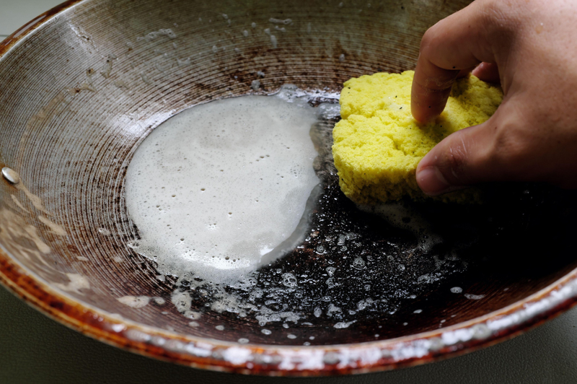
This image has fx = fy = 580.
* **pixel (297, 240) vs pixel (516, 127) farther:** pixel (297, 240)
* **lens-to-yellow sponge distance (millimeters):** 316
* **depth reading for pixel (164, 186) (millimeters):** 337
